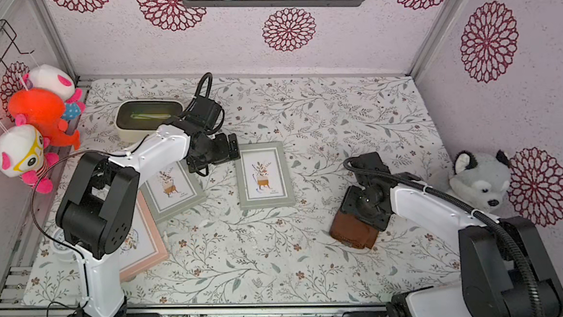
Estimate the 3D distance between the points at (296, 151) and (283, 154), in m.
0.045
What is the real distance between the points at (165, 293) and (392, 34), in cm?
100.3
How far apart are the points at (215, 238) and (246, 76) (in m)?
0.580
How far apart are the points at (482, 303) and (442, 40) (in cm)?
88.0
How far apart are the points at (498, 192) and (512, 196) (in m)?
0.143
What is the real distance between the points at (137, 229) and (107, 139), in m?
0.316
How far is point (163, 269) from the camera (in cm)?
84.2
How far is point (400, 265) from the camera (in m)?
0.848
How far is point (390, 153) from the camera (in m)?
1.049
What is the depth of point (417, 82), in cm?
126.4
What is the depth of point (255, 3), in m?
0.955
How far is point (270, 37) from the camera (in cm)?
117.1
